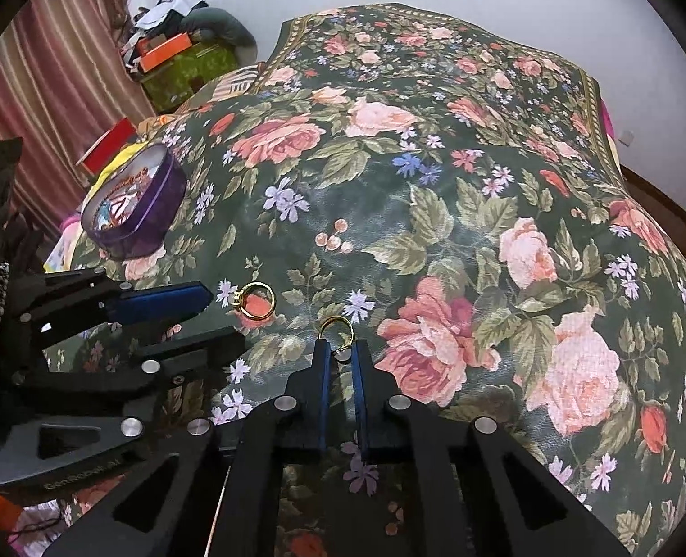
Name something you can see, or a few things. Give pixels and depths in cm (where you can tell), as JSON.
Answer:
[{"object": "striped curtain", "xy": [52, 100]}, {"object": "floral cloth", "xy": [435, 186], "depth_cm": 13.3}, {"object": "tin", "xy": [135, 208], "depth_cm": 14.0}]

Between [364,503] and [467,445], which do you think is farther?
[364,503]

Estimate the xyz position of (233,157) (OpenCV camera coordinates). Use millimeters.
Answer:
(-73, -81, 165)

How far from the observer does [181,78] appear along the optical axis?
0.97 m

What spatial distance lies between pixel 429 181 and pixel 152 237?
180 millimetres

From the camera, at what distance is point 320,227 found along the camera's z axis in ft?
0.45

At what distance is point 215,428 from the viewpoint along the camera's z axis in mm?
67

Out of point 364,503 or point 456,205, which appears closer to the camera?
point 364,503

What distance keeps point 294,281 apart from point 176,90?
161.9cm

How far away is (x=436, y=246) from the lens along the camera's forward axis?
126mm

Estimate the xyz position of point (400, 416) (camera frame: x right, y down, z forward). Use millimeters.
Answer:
(17, 40, 73)

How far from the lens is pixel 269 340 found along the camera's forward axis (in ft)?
0.42

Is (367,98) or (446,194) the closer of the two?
(446,194)

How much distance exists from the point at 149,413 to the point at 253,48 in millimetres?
1824

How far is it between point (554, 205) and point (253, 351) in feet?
0.59

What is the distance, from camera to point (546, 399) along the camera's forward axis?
7.5cm

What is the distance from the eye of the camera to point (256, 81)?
1.337ft

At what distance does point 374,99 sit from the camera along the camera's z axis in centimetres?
18.8
